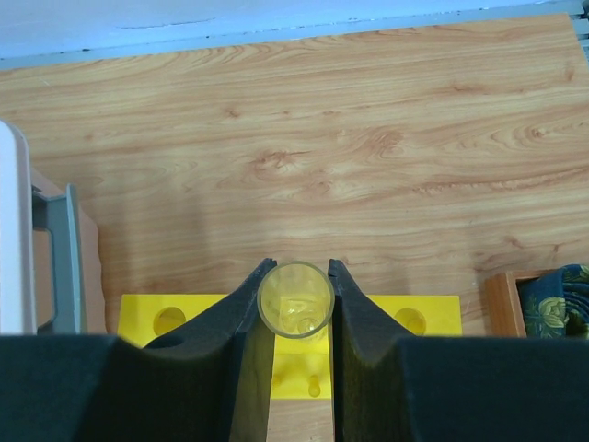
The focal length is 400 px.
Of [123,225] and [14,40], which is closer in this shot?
[123,225]

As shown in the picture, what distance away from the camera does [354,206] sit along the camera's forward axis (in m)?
0.380

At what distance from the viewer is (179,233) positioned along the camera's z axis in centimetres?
38.2

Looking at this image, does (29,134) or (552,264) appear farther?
(29,134)

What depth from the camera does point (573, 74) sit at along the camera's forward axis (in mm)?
412

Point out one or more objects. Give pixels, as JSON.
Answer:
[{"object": "clear tube", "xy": [294, 296]}, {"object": "yellow rack", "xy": [411, 318]}]

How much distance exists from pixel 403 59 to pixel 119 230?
1.136ft

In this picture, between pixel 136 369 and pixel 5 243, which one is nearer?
pixel 136 369

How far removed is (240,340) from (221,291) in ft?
0.940

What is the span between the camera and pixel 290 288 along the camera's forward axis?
113 millimetres

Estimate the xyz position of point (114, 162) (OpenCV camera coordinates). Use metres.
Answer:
(-0.181, -0.059, 0.410)

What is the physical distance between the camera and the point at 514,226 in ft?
1.195

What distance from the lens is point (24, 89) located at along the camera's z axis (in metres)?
0.444

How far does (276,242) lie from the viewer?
374 mm

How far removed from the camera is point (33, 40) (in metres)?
0.447

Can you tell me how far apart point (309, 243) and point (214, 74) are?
21.8 cm

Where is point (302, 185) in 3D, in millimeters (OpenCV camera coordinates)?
(9, -35, 390)

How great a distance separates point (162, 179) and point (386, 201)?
0.727 feet
